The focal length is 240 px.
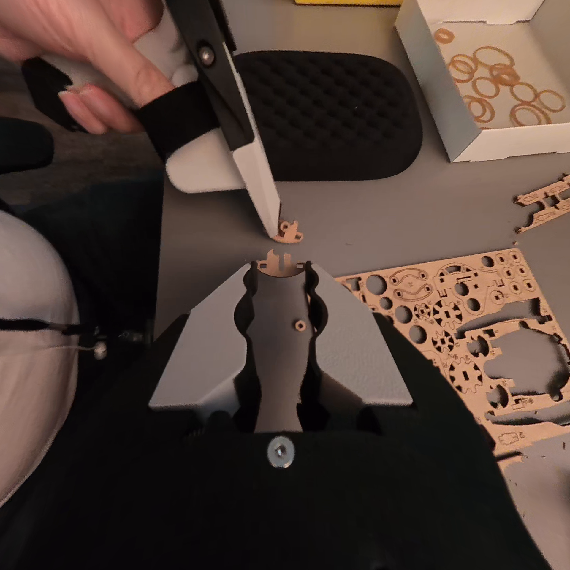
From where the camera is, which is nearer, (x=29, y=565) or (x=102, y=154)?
(x=29, y=565)

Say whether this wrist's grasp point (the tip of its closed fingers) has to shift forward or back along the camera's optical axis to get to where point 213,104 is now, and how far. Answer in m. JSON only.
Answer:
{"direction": "back", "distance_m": 0.039}

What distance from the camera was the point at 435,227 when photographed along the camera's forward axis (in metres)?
0.198

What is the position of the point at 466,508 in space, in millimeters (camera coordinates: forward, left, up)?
(43, -32, -40)

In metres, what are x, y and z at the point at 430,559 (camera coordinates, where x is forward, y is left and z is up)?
(0.038, -0.023, -0.043)

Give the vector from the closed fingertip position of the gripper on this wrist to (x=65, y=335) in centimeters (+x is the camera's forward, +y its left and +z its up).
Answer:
(6.9, 20.2, -6.0)

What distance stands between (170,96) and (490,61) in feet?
1.122

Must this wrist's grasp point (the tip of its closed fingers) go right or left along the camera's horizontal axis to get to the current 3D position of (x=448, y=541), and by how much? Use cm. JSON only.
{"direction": "right", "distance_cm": 2.8}

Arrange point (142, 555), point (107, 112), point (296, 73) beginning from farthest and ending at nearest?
1. point (296, 73)
2. point (107, 112)
3. point (142, 555)

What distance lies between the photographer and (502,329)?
6.79 inches

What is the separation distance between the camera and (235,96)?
0.362ft

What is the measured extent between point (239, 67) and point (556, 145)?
0.292 metres

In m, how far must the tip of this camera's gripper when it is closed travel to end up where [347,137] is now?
0.124

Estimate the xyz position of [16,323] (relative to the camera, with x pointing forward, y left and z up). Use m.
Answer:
(0.187, 0.210, -0.030)

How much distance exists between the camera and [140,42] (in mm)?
117

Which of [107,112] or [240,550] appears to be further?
[107,112]

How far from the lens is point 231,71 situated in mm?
104

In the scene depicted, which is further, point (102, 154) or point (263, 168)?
point (102, 154)

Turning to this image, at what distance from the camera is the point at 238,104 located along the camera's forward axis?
0.369ft

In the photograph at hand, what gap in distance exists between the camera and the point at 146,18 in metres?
0.112

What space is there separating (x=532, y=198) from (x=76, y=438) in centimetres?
48.6

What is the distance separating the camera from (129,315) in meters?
0.304

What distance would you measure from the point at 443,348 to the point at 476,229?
108 mm

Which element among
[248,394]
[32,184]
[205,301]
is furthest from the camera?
[32,184]

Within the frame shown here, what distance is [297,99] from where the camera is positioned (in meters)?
0.200

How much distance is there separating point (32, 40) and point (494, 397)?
32.3cm
